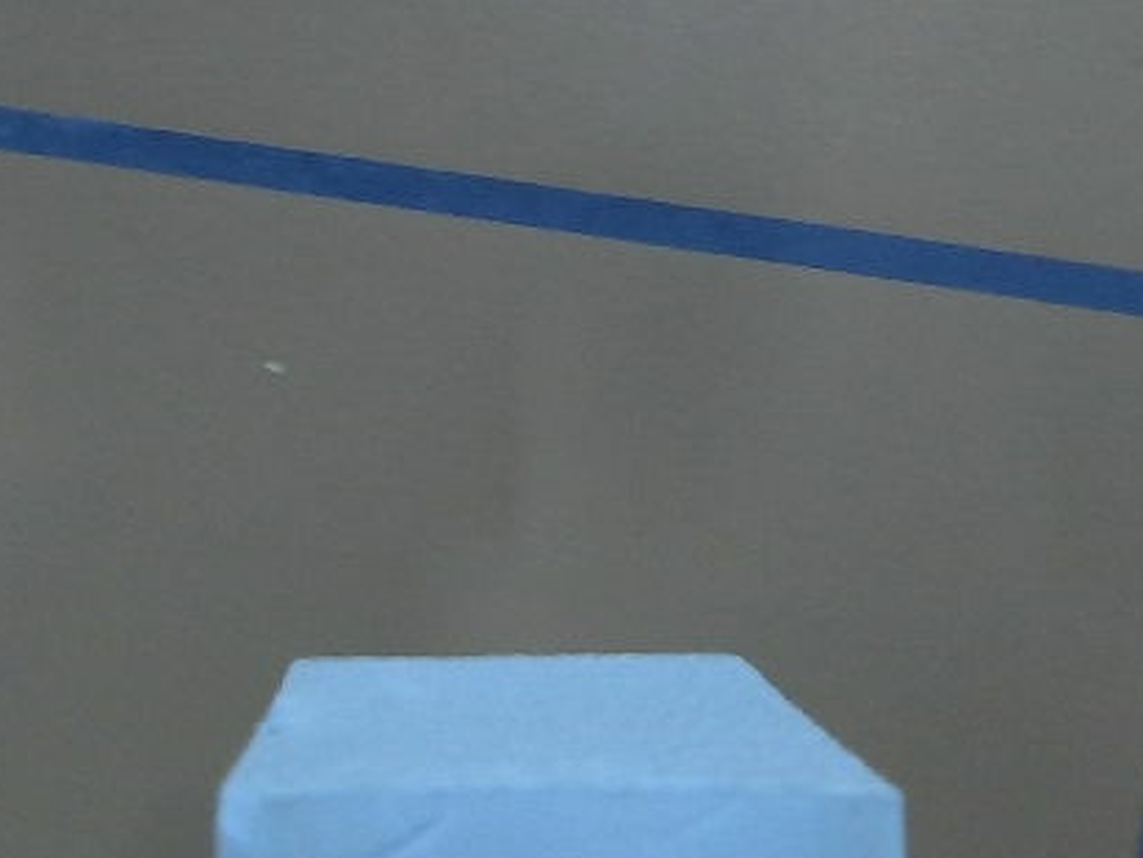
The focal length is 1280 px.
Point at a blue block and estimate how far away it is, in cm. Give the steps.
Pixel: (422, 812)
Edge pixels: (220, 810), (900, 810)
Size in pixels = 900 - 220 = 680 px
Physical size ≈ 6.0 cm
Depth = focal length * physical size / size in pixels = 1280 * 6.0 / 680 = 11.3 cm
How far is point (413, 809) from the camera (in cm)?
11.2
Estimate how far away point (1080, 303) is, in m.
0.287
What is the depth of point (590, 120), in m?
0.295
